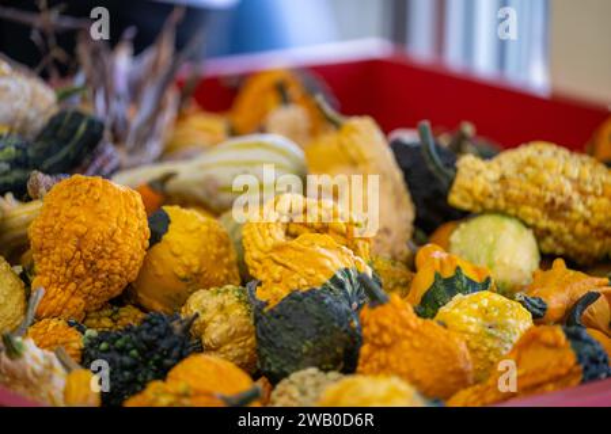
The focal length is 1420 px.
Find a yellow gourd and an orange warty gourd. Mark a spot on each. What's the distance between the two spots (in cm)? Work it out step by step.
Yellow gourd: at (183, 259), depth ≈ 107.4 cm
Orange warty gourd: at (86, 244), depth ≈ 102.1 cm
Offset across the image ≈ 6.7 cm
Depth offset = 107.4 - 102.1 = 5.3 cm
Total distance = sqrt(offset across the image^2 + depth offset^2) = sqrt(6.7^2 + 5.3^2) = 8.5 cm
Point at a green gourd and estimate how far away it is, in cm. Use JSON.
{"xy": [310, 328], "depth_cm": 94.9}
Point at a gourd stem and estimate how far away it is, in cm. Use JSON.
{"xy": [435, 156], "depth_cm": 121.9}
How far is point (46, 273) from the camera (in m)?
1.029
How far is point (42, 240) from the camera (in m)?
1.032
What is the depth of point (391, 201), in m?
1.229
